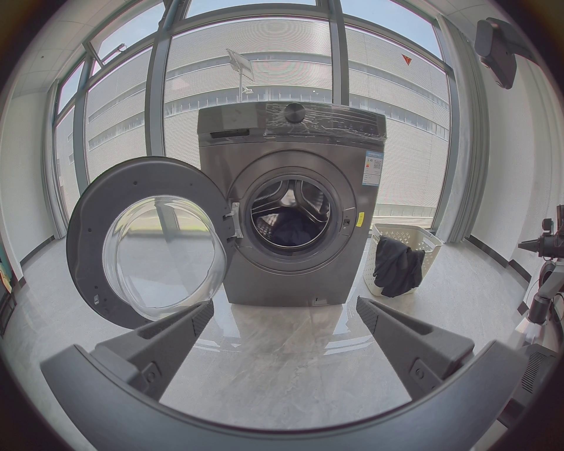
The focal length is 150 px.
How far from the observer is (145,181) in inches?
9.33

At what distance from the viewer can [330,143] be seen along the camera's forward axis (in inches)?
15.61

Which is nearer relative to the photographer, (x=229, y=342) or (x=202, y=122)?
(x=202, y=122)

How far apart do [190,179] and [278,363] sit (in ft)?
2.23

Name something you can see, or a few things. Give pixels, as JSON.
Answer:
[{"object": "machine", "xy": [293, 200]}]

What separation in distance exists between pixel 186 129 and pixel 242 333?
146.8 centimetres

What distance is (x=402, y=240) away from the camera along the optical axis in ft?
2.67

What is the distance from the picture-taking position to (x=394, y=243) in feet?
1.88

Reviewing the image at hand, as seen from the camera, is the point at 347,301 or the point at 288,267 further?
the point at 347,301

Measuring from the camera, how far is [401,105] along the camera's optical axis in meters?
0.90

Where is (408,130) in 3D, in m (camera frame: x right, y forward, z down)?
(1.177, 1.012, -0.880)

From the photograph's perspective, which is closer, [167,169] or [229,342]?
[167,169]

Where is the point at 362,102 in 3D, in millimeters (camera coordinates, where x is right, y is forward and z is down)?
(655, 929, -992)

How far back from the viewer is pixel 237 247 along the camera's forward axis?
0.56 meters

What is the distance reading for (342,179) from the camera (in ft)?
1.48

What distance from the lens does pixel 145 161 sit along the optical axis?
0.23 m

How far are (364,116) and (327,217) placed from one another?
356 mm

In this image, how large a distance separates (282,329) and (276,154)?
2.267ft
